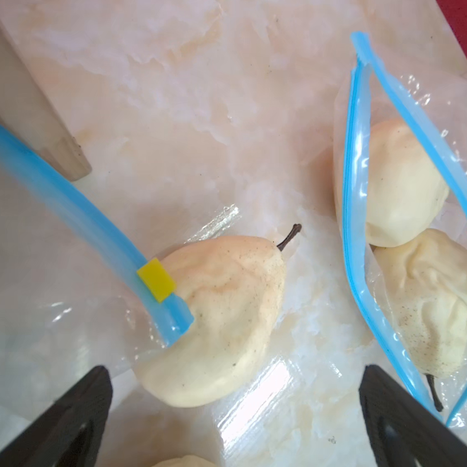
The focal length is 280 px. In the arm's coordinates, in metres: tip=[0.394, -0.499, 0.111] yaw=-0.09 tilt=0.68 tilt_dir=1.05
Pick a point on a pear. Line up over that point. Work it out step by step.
Pear: at (225, 271)
Going straight down, the gripper lands at: (212, 346)
Offset right in the image ≈ 0.007 m
Offset up in the image ≈ 0.032 m
Image right, in the arm's axes = (cos(yaw), sin(yaw)) = (cos(-0.09), sin(-0.09)) = (0.996, -0.090)
Image up, in the arm's axes = (-sin(yaw), cos(yaw)) = (0.090, 0.996)
Move = offset right * image right + offset up * image up = 0.007 * (0.996, -0.090) + 0.032 * (0.090, 0.996) = (0.010, 0.031) m
Target = tip + move = (0.394, -0.499) + (0.010, 0.031) = (0.404, -0.468) m
Distance to move = sqrt(0.010^2 + 0.031^2) = 0.033 m
Already lined up (within 0.02 m)? 0.033 >= 0.02, so no
